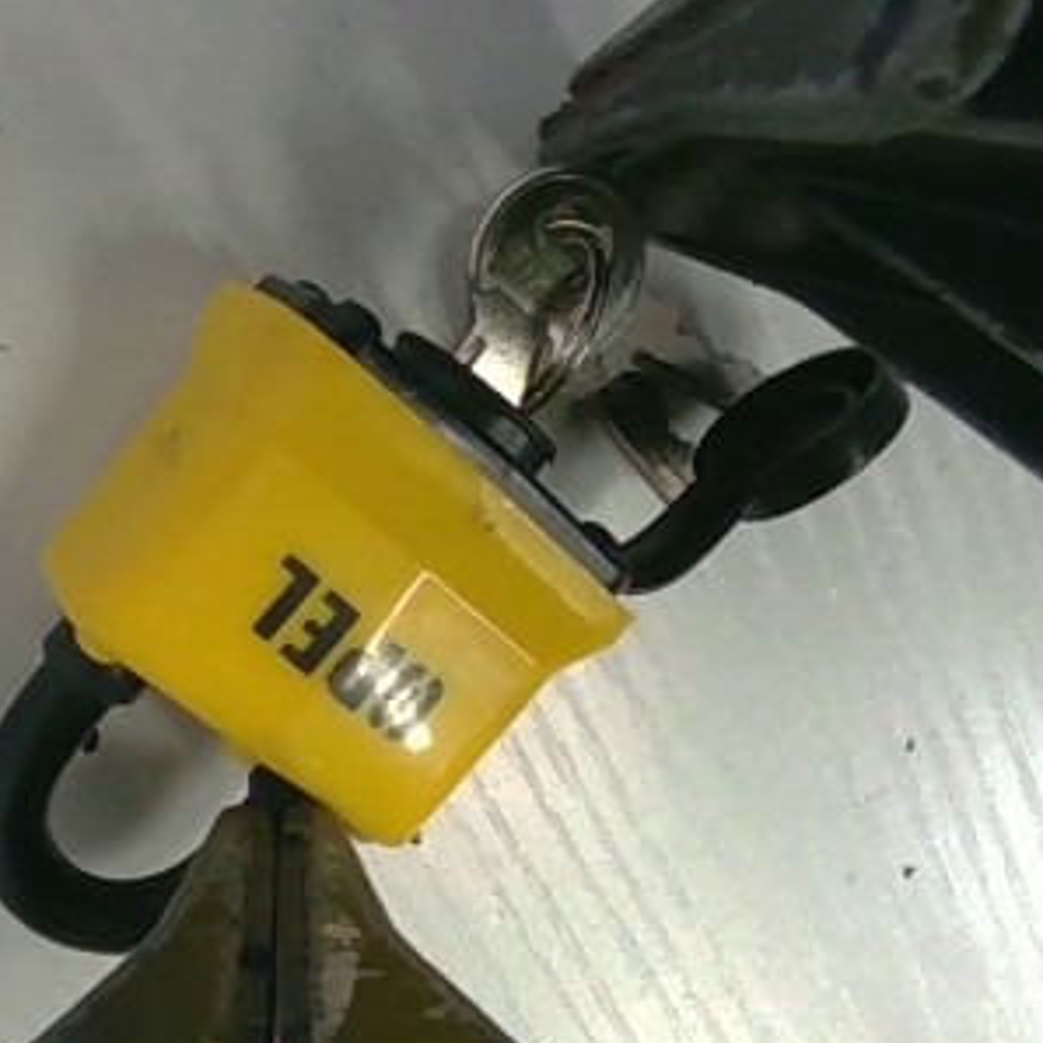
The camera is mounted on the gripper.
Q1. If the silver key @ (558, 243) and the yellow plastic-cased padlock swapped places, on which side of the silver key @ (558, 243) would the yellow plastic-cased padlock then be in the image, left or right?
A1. Right

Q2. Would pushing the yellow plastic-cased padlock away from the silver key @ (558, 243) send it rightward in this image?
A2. No

